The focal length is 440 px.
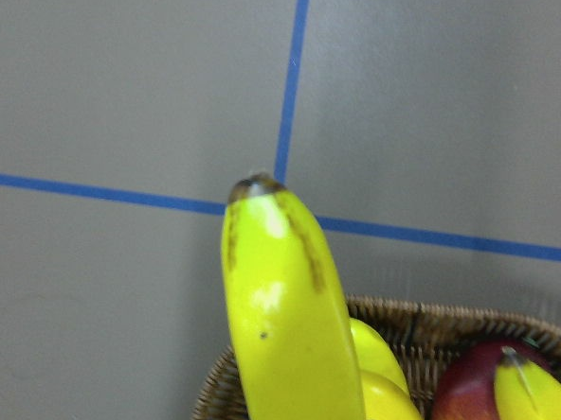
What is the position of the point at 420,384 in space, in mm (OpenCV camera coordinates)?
(99, 124, 313)

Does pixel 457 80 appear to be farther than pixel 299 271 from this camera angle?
Yes

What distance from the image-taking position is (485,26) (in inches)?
14.14

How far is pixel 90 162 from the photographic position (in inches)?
15.80

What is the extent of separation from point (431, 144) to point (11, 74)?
402mm

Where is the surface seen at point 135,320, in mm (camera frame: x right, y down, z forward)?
(-125, 96, 377)

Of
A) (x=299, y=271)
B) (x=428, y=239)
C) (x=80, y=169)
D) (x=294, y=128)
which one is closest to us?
(x=299, y=271)

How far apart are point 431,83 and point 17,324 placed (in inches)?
16.58

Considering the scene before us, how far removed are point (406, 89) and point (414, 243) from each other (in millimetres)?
128

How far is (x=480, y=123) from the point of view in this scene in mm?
352

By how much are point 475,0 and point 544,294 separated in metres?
0.242

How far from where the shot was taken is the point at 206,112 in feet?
1.278

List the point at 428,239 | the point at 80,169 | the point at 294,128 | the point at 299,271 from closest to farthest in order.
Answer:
the point at 299,271, the point at 428,239, the point at 294,128, the point at 80,169

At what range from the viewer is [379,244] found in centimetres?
35.3

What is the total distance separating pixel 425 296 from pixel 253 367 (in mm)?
258

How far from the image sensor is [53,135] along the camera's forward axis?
1.347ft

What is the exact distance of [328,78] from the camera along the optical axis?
37.5 cm

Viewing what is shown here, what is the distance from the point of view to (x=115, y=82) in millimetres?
407

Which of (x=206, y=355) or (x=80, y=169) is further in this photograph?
(x=80, y=169)

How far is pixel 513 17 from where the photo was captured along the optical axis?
0.356 meters

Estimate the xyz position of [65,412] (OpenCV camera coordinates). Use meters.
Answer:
(-0.187, 0.177, 0.377)

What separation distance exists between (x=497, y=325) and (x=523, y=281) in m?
0.069

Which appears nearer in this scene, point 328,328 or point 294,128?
point 328,328
